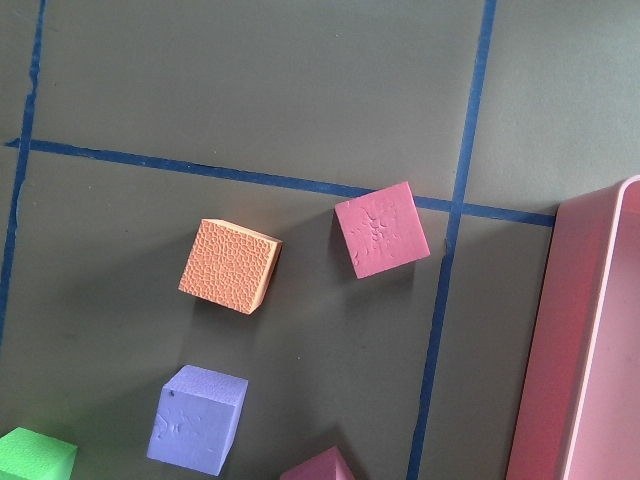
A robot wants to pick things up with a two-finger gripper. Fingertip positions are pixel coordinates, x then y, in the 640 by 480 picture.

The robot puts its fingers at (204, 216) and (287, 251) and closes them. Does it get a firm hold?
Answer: Yes

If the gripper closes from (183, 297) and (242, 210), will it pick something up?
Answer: Yes

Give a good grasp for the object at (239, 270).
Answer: [[189, 247], [280, 279]]

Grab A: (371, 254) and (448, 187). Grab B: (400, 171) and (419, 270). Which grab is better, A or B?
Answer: B

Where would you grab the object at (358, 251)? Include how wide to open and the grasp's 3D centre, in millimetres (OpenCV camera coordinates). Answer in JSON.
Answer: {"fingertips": [[332, 245], [425, 215]], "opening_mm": 82, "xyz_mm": [48, -7, 389]}

